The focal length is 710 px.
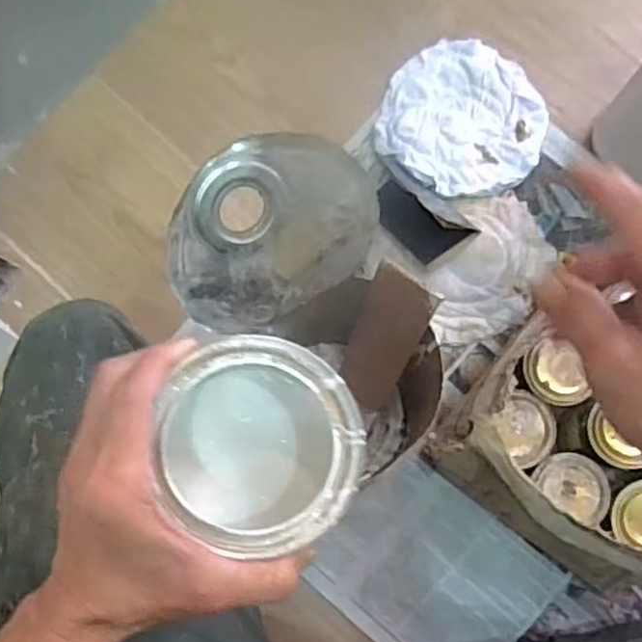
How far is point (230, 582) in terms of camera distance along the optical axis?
29.8 centimetres

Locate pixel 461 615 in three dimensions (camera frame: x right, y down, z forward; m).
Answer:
(0.143, 0.306, 0.700)

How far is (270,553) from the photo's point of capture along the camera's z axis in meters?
0.308

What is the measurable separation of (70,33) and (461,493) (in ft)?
2.280

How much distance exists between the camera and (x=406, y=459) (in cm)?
73.1

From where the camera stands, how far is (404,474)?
2.388 feet

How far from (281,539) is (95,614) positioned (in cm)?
9.1

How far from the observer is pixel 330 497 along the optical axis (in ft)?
1.062

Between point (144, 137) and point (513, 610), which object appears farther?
point (144, 137)

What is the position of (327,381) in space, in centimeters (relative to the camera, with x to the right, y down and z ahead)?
(0.2, 3.2, 34.1)

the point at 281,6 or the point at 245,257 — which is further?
the point at 281,6

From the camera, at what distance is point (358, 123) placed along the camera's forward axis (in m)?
0.838

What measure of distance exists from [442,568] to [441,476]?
3.73 inches

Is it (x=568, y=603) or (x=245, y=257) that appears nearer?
(x=245, y=257)

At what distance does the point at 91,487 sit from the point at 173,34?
0.709 m

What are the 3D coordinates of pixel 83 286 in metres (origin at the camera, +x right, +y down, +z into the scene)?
(-0.261, -0.032, 0.768)

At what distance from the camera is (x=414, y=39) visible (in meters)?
0.871

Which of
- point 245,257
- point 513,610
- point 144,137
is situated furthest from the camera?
point 144,137

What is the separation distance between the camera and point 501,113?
0.846m

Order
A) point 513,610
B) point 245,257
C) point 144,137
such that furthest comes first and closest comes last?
point 144,137 → point 513,610 → point 245,257

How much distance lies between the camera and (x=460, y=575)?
70.8 cm

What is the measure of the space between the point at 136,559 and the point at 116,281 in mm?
498

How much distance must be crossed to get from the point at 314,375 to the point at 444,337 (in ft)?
1.495
